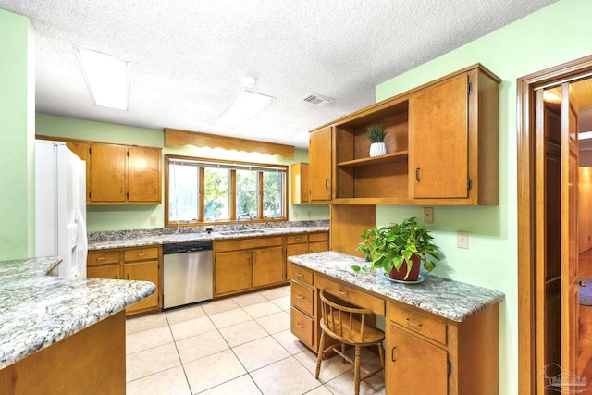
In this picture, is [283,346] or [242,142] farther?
[242,142]

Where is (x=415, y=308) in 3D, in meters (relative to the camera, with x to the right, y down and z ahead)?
(0.69, 0.64, 1.48)

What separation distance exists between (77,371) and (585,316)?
4.48 metres

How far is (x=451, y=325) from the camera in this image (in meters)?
1.31

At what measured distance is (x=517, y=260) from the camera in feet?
5.03

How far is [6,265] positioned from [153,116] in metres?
2.33

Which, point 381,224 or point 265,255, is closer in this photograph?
point 381,224

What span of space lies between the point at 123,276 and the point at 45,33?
98.0 inches

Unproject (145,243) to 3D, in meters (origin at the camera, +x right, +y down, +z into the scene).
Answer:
(-1.87, 0.57, 3.19)

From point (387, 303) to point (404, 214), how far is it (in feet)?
2.72

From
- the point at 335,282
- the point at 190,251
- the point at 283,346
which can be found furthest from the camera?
the point at 190,251

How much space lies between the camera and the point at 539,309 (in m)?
1.51

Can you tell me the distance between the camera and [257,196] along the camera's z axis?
4793 millimetres

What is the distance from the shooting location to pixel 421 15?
1520 millimetres

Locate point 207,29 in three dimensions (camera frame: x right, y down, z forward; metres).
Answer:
(-0.56, -1.08, 1.64)

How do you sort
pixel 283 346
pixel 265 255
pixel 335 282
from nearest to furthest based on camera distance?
pixel 335 282 → pixel 283 346 → pixel 265 255

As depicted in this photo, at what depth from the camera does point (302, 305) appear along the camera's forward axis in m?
2.39

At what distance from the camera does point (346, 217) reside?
8.91 feet

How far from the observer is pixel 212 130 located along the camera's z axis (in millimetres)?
3936

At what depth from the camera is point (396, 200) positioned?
1.91 meters

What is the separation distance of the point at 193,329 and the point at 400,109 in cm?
304

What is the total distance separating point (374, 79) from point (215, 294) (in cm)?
334
